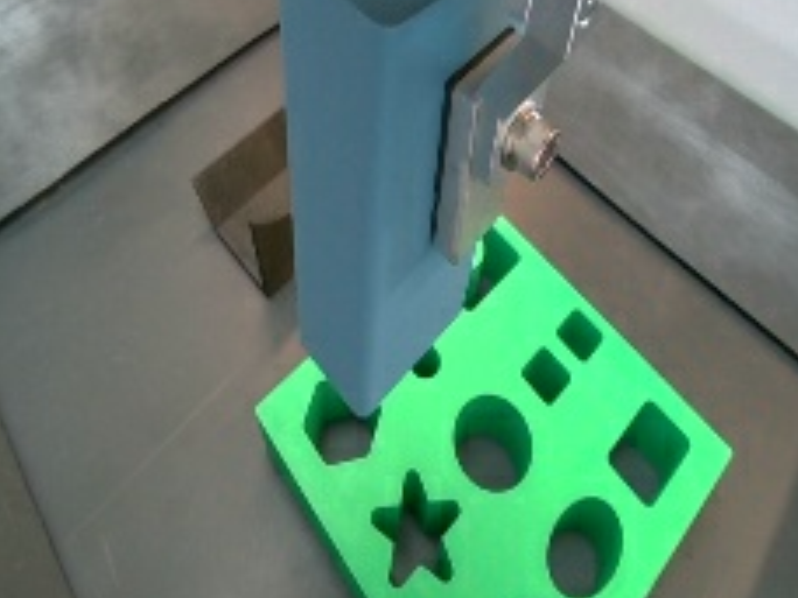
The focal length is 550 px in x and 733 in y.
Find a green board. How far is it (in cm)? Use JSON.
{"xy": [502, 519], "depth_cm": 34.3}
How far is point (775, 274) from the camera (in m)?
0.450
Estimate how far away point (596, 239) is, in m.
0.504
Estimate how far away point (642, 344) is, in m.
0.454
